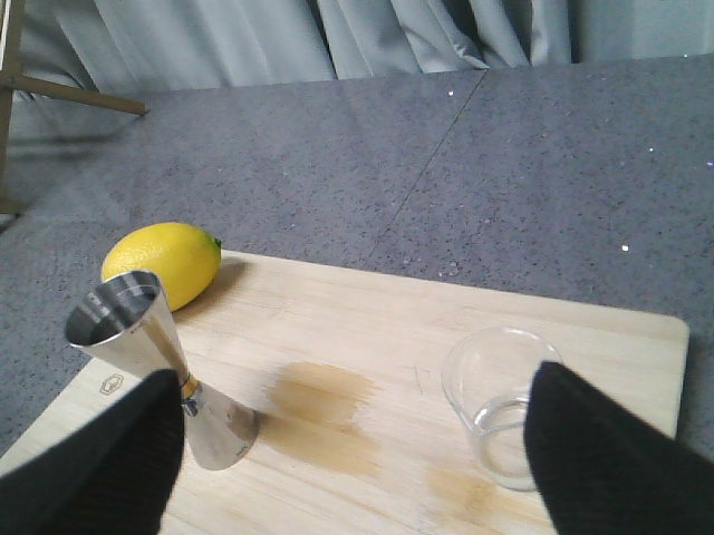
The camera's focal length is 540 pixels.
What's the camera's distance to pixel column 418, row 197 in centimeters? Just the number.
46.7
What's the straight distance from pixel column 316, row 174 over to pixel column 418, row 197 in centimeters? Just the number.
12.8
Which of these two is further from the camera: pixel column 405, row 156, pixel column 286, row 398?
pixel column 405, row 156
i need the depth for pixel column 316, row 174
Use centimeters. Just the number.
54.7
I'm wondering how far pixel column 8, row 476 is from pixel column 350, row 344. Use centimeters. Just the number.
27.5
